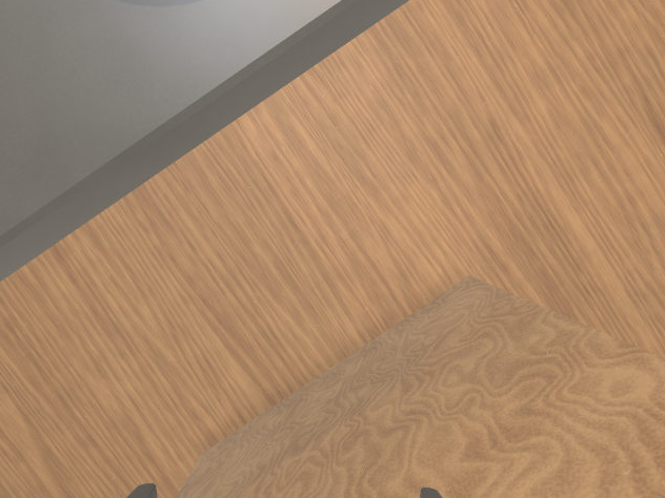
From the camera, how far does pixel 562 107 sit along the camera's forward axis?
84.2 cm

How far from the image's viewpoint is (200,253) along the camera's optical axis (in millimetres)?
871

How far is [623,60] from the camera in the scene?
834 millimetres

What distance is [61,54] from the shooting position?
0.416ft

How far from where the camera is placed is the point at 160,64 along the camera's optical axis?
127 mm

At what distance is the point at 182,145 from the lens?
147mm

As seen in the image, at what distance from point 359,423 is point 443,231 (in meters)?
0.430

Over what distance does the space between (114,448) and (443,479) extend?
77.6 centimetres

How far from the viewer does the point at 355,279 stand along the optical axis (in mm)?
870

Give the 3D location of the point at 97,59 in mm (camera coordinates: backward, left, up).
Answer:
(-127, 67, 54)

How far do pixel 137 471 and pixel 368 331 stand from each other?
1.801 ft

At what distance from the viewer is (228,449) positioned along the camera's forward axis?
81.6 centimetres

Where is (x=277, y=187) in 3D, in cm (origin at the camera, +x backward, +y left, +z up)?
(-86.1, 10.7, 12.0)

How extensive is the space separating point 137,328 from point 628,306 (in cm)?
98.2

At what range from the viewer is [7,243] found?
133mm

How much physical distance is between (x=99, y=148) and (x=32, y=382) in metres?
0.977

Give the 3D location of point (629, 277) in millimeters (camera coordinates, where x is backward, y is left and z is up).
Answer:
(-862, -594, -58)
